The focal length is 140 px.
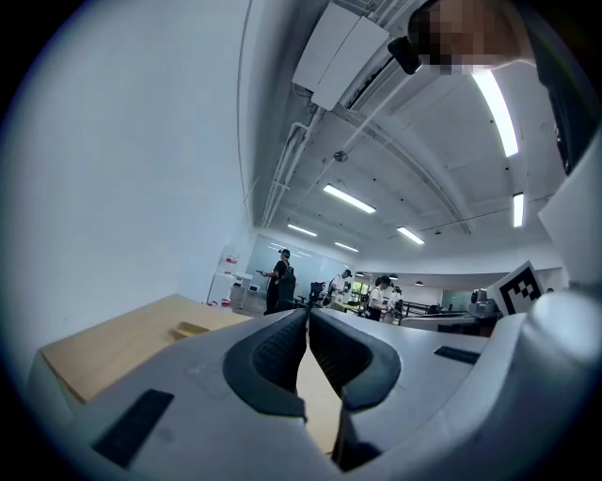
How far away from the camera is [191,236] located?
0.88 metres

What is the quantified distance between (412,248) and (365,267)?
1.92 meters

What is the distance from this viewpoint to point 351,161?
98.36 inches

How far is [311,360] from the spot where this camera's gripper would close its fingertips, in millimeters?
761

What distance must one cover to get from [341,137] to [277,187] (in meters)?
1.47

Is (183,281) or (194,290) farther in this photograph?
(194,290)

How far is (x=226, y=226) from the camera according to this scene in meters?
1.74

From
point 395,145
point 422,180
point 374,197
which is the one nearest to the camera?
point 395,145

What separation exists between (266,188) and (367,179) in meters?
2.55

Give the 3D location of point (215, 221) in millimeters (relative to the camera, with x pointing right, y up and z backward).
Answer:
(-875, 195, -1296)

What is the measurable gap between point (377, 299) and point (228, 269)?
239.7 centimetres

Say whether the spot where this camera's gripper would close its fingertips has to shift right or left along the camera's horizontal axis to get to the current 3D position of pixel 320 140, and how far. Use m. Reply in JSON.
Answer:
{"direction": "right", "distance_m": 0.308}

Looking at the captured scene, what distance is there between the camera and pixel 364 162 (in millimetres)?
2434

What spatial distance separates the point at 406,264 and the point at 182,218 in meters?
5.56

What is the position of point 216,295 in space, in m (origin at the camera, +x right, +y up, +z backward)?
(-1.249, -0.803, -1.809)

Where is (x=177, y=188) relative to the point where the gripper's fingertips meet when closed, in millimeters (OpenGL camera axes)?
(-633, 314, -438)

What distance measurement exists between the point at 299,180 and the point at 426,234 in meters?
4.32

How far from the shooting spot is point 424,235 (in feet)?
12.51

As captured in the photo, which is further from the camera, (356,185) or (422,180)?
(356,185)

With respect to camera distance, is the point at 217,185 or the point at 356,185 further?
the point at 356,185

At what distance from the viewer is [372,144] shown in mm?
1964

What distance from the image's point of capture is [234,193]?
1562mm

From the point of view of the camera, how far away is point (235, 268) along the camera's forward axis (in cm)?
203.0

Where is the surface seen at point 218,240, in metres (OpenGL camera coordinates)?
(-1.041, 0.006, -1.612)

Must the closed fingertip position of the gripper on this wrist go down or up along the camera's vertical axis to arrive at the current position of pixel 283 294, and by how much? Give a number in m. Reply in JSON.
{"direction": "down", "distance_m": 0.900}

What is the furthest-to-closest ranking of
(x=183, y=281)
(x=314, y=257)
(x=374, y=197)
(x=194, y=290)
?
(x=314, y=257) → (x=374, y=197) → (x=194, y=290) → (x=183, y=281)

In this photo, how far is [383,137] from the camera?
1.70m
